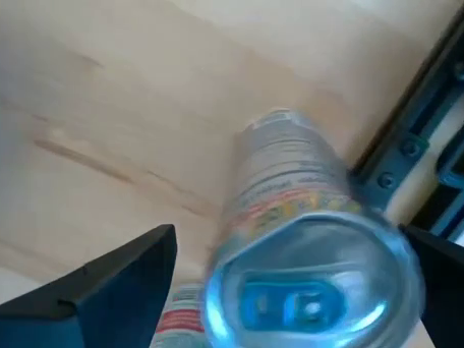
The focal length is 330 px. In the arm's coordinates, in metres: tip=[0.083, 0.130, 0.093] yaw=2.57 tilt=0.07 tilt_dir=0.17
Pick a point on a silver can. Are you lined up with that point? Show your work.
Silver can: at (312, 303)
Where the gripper would land: (291, 238)
Gap right in the image ≈ 0.005 m
Gap up in the image ≈ 0.000 m
Image right, in the arm's axes = (cos(yaw), sin(yaw)) = (cos(2.57), sin(2.57)) = (-0.841, 0.541)
Image up, in the arm's axes = (-sin(yaw), cos(yaw)) = (-0.541, -0.841)
Move = gap right × image right + gap up × image up = 0.005 × (-0.841, 0.541) + 0.000 × (-0.541, -0.841) = (-0.004, 0.003) m
Target = tip + move = (0.083, 0.130) + (-0.004, 0.003) = (0.079, 0.133) m
Length of the move = √((-0.004)² + 0.003²) = 0.005 m
Lined up (within 0.02 m)? 0.005 < 0.02, so yes
